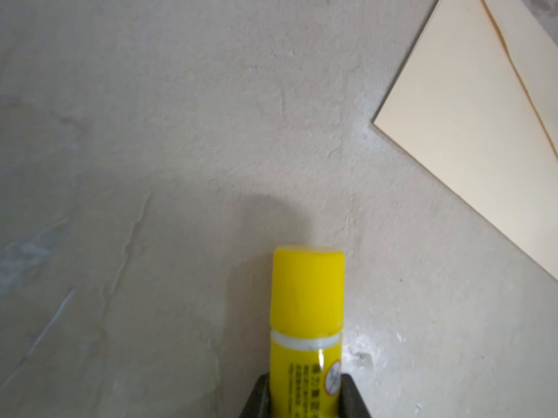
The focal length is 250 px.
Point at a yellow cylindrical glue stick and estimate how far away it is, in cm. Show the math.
Pixel: (308, 272)
Edges: (270, 347), (341, 349)
Span in the image = √((341 - 270)² + (349 - 347)²) = 71 px
True span ≈ 2.3 cm
Distance = focal length · true span / span in the image = 250 · 2.3 / 71 = 8.1 cm
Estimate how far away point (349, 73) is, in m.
0.115
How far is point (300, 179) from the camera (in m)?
0.109
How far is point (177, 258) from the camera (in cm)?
9.5
